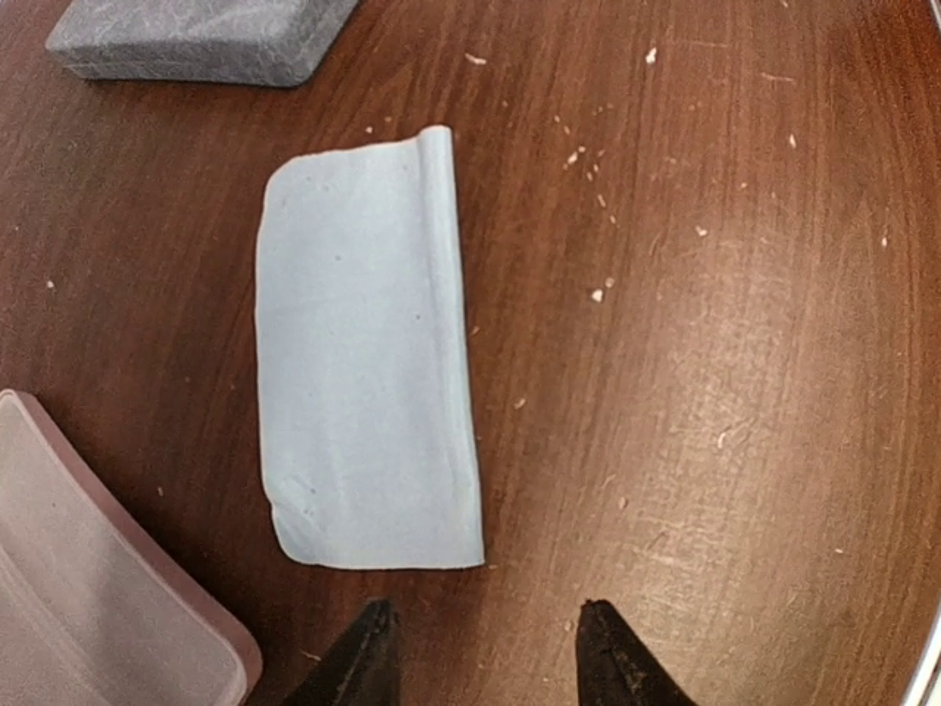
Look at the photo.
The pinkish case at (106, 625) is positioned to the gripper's left.
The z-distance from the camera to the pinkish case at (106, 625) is 140 millimetres.
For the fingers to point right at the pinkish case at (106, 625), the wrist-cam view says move down.
